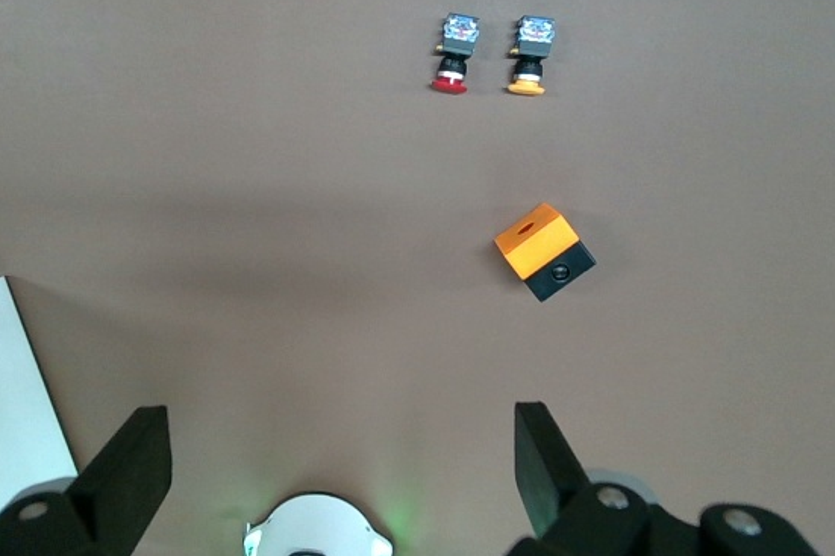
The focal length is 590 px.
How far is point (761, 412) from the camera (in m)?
0.70
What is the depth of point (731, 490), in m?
0.72
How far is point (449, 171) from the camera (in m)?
0.66
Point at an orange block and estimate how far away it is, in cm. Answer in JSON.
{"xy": [540, 235], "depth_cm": 59.6}
